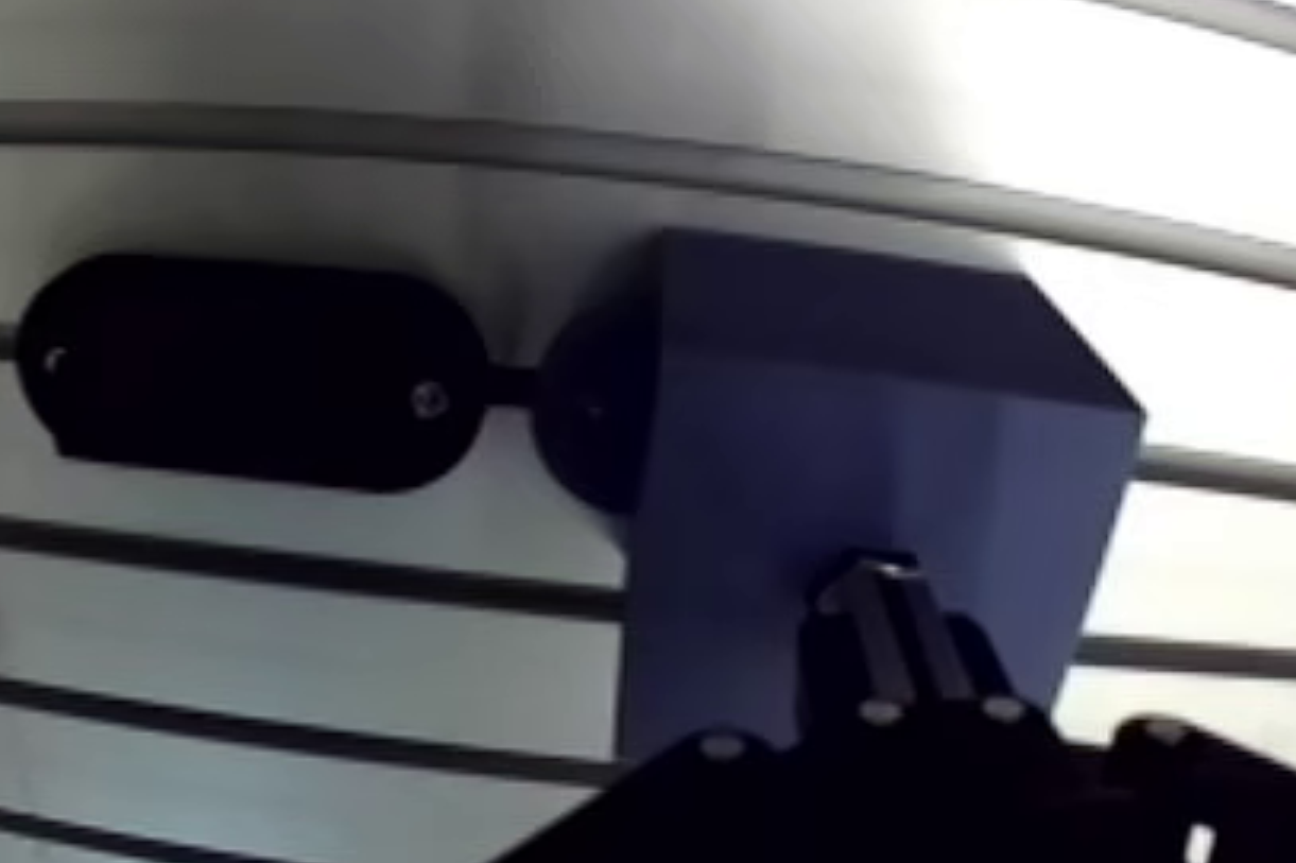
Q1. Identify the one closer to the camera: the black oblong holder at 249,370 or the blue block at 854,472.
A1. blue block

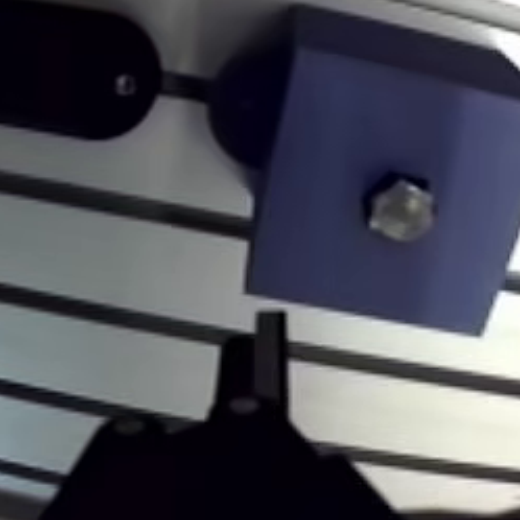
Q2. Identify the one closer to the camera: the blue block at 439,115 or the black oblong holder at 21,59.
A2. blue block

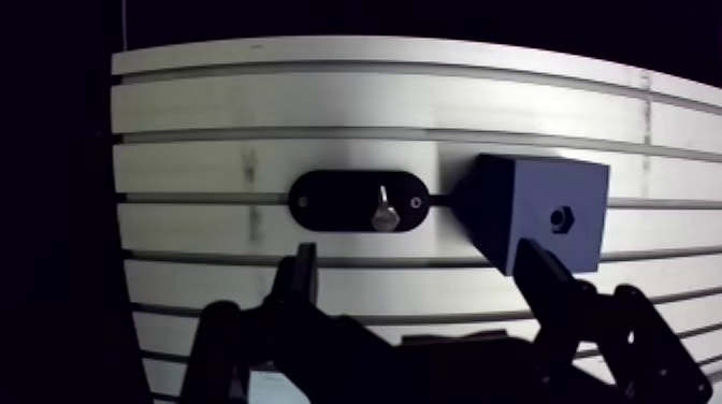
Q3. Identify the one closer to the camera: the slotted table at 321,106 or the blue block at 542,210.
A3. blue block

